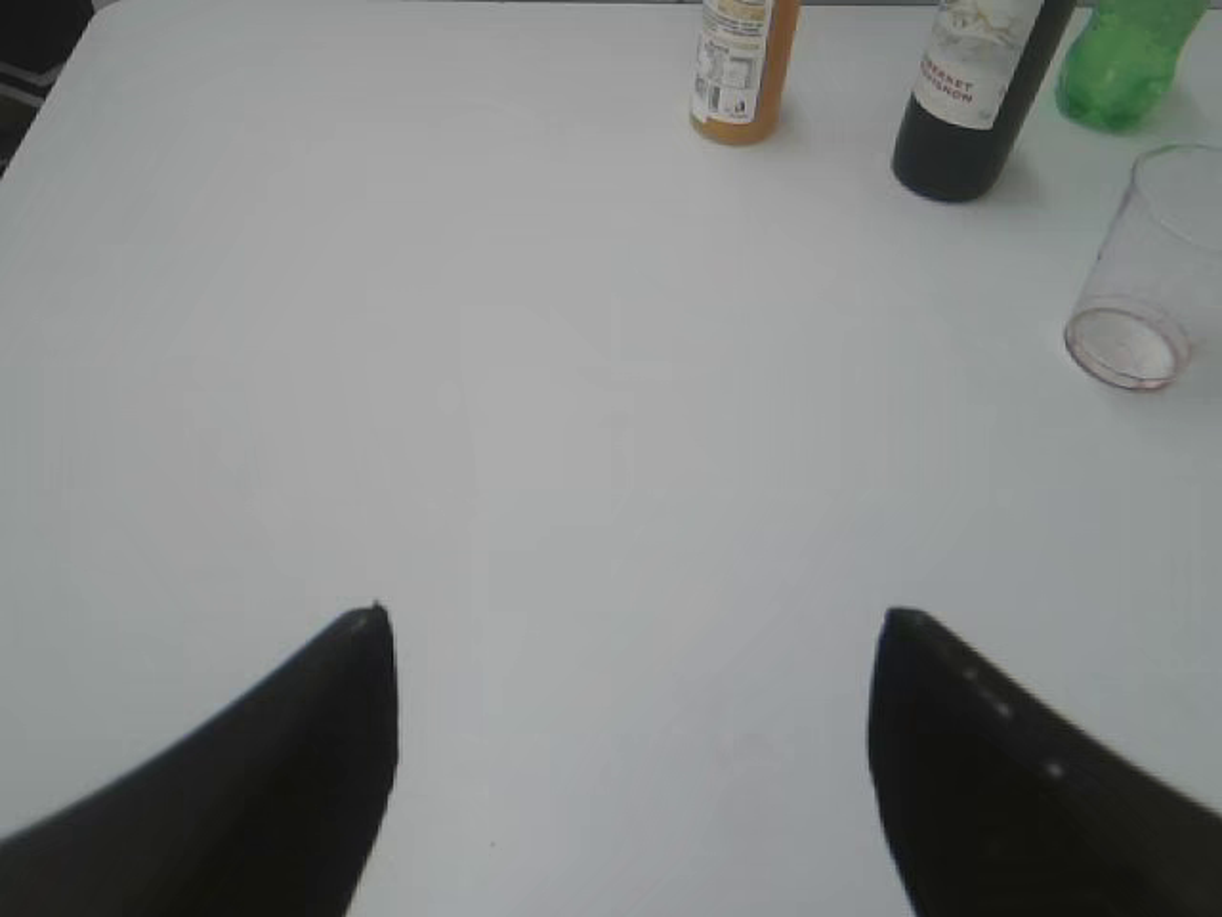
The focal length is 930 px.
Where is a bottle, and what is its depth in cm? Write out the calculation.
Position in the image: (990, 48)
Opposite edges: (920, 64), (1026, 110)
Span in pixels = √((1026 - 920)² + (110 - 64)²) = 116 px
Physical span ≈ 5.7 cm
Distance = focal length · physical span / span in pixels = 930 · 5.7 / 116 = 45.7 cm
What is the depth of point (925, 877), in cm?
10.2
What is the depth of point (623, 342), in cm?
44.8
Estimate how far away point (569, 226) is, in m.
0.501
